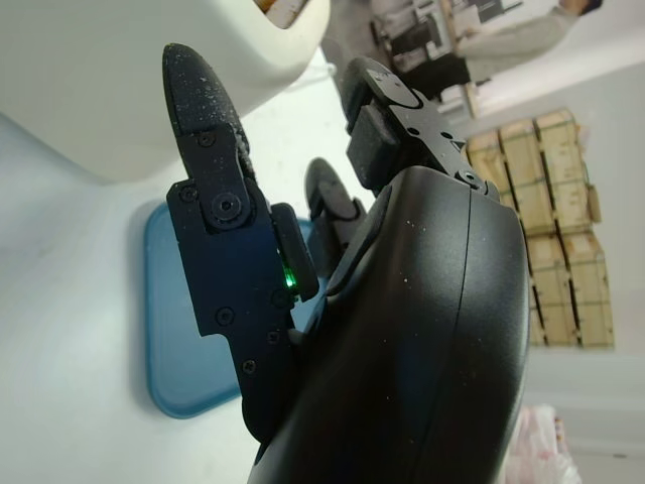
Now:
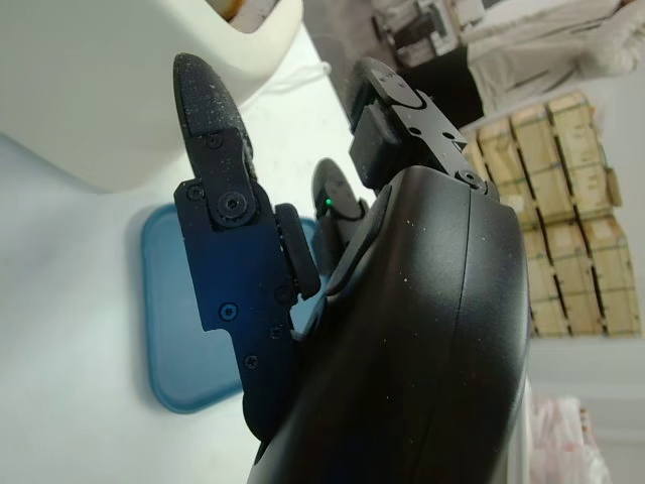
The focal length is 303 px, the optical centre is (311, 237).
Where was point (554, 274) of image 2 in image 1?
[533, 285]
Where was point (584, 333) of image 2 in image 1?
[559, 343]
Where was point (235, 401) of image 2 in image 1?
[232, 406]
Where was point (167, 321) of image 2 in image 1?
[167, 321]
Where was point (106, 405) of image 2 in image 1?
[101, 409]
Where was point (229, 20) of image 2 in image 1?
[265, 14]
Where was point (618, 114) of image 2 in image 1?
[602, 133]
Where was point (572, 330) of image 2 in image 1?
[548, 340]
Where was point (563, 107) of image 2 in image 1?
[551, 124]
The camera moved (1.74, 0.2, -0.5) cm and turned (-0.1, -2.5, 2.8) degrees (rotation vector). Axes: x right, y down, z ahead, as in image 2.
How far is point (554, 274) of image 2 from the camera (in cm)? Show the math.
Match in image 1: (533, 285)
Lens distortion: small
With the camera's turn undone = (533, 285) rotated by (0.1, 2.5, -2.8) degrees = (556, 274)
Disparity in x = 556 - 554 = 2 px, too small to triangulate
Depth ≈ 326.4 cm
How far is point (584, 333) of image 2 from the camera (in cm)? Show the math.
Match in image 1: (559, 343)
Lens distortion: small
With the camera's turn undone = (559, 343) rotated by (0.1, 2.5, -2.8) degrees = (587, 333)
Disparity in x = 587 - 584 = 3 px, too small to triangulate
Depth ≈ 324.9 cm
